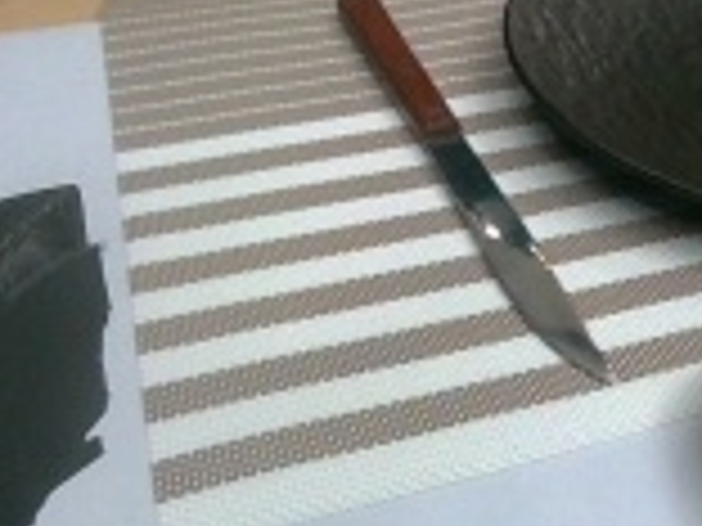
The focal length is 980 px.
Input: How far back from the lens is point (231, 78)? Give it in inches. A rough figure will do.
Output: I'd estimate 14 in.
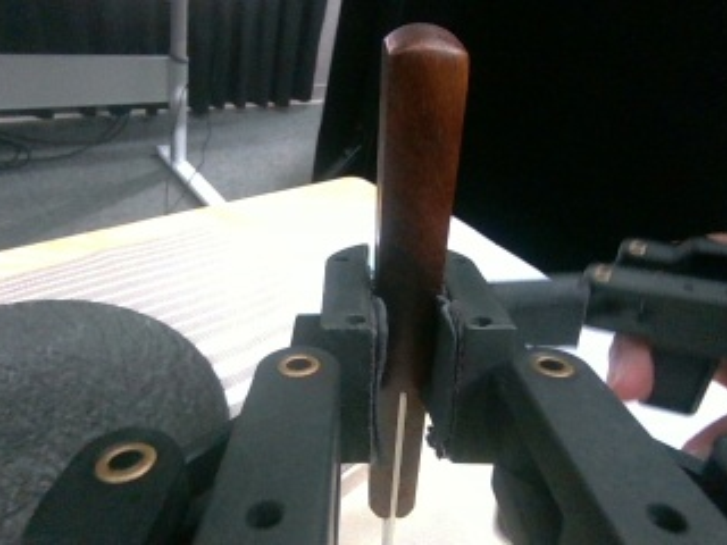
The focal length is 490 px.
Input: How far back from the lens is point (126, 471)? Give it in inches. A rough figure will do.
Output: I'd estimate 2 in.
